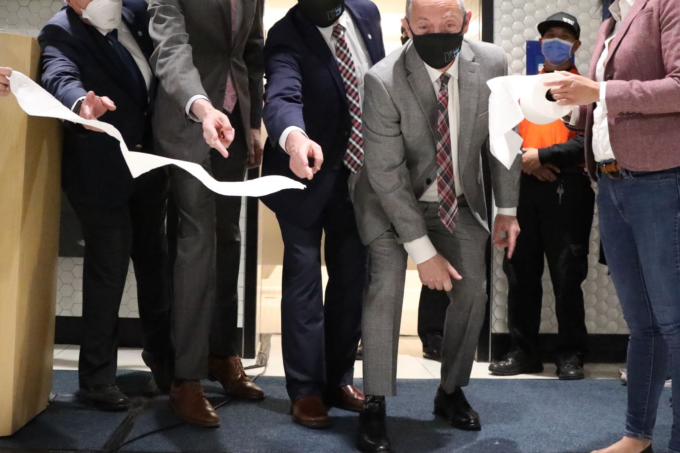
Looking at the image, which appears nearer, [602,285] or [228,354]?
[228,354]

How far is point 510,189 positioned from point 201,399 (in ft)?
4.11

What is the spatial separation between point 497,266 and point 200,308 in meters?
1.98

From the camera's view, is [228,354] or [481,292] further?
[228,354]

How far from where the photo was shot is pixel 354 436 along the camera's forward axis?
2277 mm

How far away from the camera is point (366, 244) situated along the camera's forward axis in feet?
7.58

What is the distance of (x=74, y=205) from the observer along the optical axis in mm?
2545

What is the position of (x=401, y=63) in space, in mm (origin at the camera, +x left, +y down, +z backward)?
(-200, -532, -2221)

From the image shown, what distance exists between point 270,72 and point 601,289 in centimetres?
249

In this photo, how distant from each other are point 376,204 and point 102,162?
0.99 meters

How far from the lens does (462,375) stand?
7.98 feet

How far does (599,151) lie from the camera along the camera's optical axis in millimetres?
1923

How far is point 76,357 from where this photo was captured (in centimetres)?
359

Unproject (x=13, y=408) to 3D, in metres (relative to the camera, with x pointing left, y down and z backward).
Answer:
(1.01, 0.56, -2.19)

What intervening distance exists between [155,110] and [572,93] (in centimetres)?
140

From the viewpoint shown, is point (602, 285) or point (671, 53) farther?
point (602, 285)

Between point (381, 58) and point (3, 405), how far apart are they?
5.69 feet

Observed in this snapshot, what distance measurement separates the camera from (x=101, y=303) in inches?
103

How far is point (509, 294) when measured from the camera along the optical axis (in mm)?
3571

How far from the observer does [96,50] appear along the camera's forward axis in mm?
2426

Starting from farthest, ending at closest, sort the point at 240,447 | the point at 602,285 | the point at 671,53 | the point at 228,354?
the point at 602,285 > the point at 228,354 > the point at 240,447 > the point at 671,53

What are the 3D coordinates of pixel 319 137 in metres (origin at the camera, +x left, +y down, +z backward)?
(0.07, -0.31, -2.38)

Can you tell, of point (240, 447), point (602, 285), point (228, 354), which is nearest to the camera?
point (240, 447)
